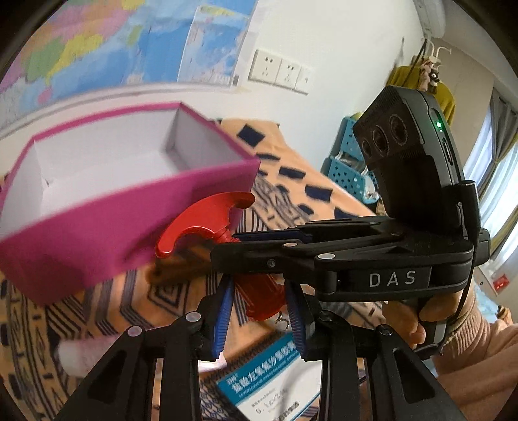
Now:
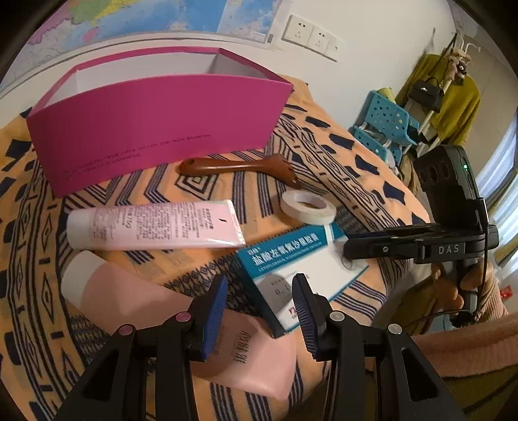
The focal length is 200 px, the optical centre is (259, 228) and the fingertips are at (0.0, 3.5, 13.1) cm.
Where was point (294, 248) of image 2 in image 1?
[271, 366]
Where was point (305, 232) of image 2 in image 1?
[281, 343]
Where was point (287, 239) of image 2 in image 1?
[264, 358]
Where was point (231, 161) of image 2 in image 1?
[202, 260]
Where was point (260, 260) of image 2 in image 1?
[239, 387]
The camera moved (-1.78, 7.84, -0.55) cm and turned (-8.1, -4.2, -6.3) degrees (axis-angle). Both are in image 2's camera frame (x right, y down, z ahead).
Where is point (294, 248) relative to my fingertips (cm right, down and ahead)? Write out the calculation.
In image 1: (271, 366)
Lens distortion: too large to triangulate
Depth: about 15.6 cm
Right of the camera = (x - centre x) * depth / focal length = (294 - 259) * 15.6 / 200 = 2.7 cm
Down from the camera = (y - centre y) * depth / focal length = (248 - 228) * 15.6 / 200 = 1.6 cm
From the fingertips = (right, down, depth) - fingertips = (2.7, 1.6, 15.6) - (0.0, 3.5, 13.1) = (2.7, -1.9, 2.5) cm
Between the fingers? no
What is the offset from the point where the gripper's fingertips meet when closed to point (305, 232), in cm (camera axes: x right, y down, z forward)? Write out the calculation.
In image 1: (281, 343)
Lens distortion: too large to triangulate
Depth: about 17.2 cm
Right of the camera = (x - centre x) * depth / focal length = (305 - 259) * 17.2 / 200 = 4.0 cm
Down from the camera = (y - centre y) * depth / focal length = (232 - 228) * 17.2 / 200 = 0.3 cm
From the fingertips = (right, down, depth) - fingertips = (4.0, 0.3, 17.2) - (0.0, 3.5, 13.1) = (4.0, -3.2, 4.1) cm
Between the fingers? no
